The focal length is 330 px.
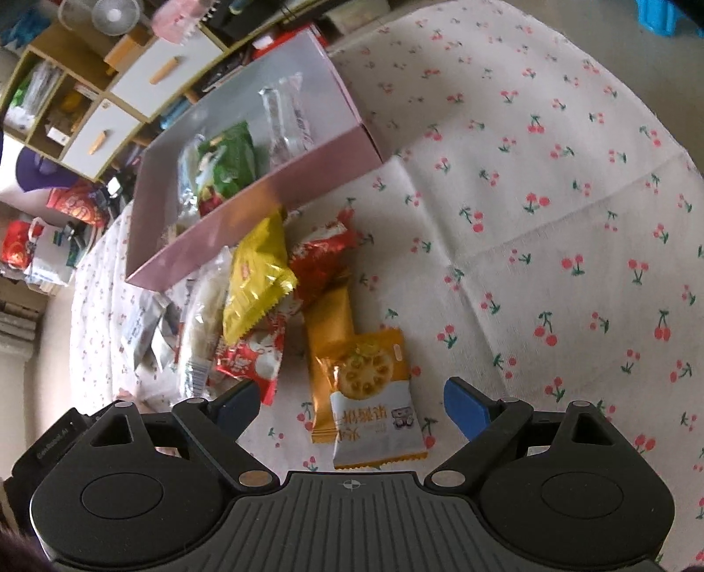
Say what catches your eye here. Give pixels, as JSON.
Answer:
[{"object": "small white fan", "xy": [112, 16]}, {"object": "purple cap", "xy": [37, 169]}]

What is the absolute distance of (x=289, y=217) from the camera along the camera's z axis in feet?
0.79

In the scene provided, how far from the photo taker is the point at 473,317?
0.17 metres

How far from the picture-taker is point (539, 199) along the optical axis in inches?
6.44

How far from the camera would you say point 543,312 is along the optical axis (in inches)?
5.92

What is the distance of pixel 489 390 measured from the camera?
0.15 meters

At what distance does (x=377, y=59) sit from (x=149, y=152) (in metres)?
0.28

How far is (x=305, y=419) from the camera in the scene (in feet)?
0.63

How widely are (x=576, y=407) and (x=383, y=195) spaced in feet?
0.57

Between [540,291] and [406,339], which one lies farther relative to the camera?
[406,339]

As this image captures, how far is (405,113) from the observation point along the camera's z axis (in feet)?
0.72

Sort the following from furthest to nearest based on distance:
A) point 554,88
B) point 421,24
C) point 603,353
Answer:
point 421,24, point 554,88, point 603,353

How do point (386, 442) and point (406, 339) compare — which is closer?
point (386, 442)

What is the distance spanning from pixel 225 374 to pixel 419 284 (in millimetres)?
141

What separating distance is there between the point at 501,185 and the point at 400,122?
9.5cm

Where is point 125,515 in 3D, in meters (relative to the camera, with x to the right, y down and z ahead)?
(-0.040, 0.037, 0.038)

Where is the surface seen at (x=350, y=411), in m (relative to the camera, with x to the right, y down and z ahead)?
(-0.002, 0.054, 0.158)

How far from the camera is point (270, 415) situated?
8.01 inches
